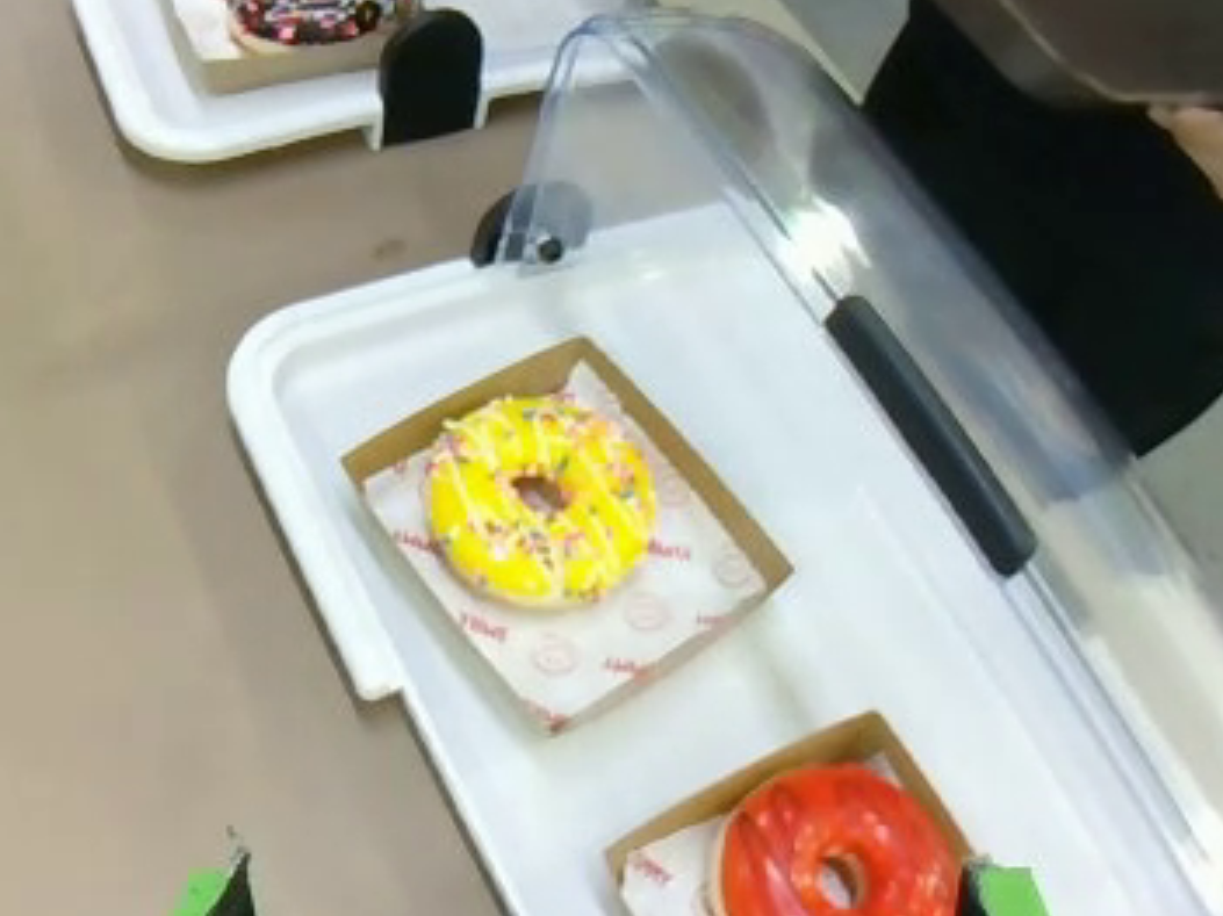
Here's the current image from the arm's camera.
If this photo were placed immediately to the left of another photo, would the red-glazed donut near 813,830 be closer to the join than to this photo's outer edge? Yes
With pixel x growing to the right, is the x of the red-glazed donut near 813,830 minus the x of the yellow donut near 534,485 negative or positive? Positive
